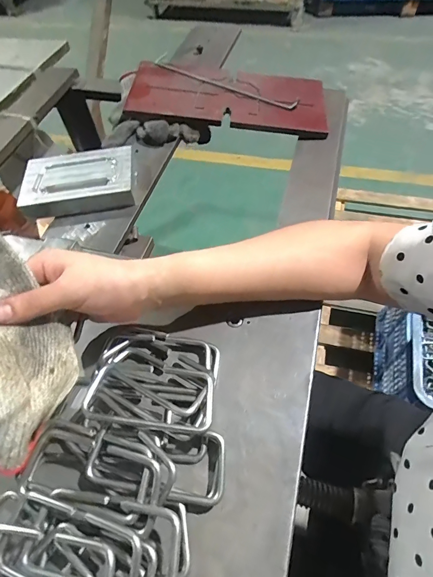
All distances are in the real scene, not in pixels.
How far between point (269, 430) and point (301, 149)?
0.379m

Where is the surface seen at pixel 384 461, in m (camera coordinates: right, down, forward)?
(0.227, 0.233, 0.473)

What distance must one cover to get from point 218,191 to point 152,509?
159.3 centimetres

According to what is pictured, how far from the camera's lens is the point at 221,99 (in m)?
0.558

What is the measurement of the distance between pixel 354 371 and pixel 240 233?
27.84 inches

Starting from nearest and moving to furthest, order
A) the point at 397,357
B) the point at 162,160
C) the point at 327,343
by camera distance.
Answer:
the point at 162,160, the point at 397,357, the point at 327,343

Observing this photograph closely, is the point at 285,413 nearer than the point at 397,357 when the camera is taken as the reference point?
Yes

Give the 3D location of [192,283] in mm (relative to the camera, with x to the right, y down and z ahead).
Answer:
(-21, -5, 310)

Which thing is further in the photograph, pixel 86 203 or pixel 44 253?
pixel 86 203

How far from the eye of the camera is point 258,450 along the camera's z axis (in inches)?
11.17

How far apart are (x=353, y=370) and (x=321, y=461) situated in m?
0.667

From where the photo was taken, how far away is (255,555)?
24.8 centimetres

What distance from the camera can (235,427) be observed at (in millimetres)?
293

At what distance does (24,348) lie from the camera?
0.856ft

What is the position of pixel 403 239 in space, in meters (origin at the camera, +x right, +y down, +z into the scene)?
(0.165, -0.043, 0.309)

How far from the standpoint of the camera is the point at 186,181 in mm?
1753

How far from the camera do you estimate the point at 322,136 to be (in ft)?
1.722

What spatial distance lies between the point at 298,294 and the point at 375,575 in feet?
1.056

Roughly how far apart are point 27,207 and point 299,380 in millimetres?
380

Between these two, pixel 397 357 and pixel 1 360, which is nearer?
pixel 1 360

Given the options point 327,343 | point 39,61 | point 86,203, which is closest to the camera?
point 86,203

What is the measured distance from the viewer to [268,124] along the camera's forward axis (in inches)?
20.70

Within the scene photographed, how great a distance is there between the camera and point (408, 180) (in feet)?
5.542
